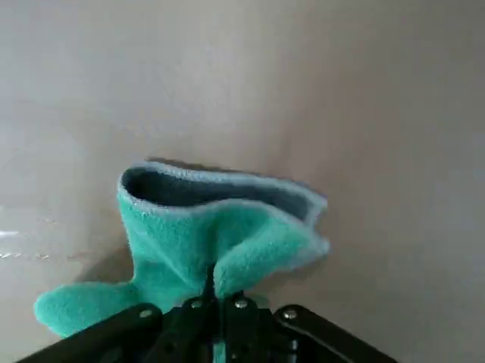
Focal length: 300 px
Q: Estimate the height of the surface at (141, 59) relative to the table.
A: roughly 0.0 in
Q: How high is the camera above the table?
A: roughly 4.7 in
